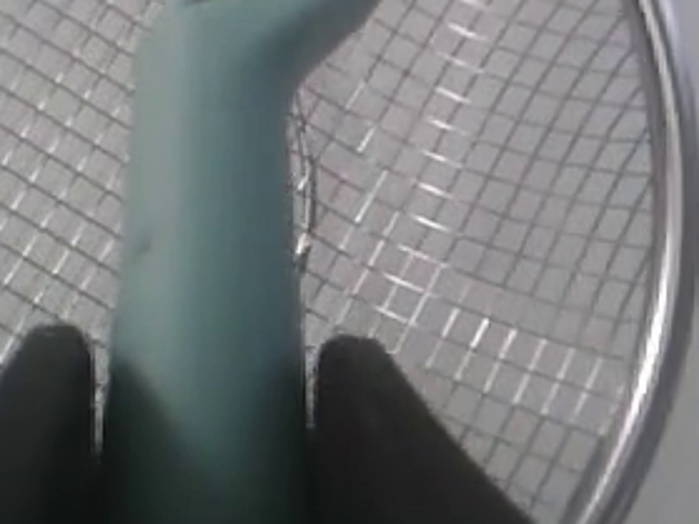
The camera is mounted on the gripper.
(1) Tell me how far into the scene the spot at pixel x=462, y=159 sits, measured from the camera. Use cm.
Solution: 24.4 centimetres
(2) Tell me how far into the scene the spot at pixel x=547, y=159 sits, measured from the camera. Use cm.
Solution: 24.9 centimetres
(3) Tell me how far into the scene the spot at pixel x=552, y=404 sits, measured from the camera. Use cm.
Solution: 25.6 centimetres
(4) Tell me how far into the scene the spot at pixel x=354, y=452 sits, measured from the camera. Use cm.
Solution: 9.5 centimetres
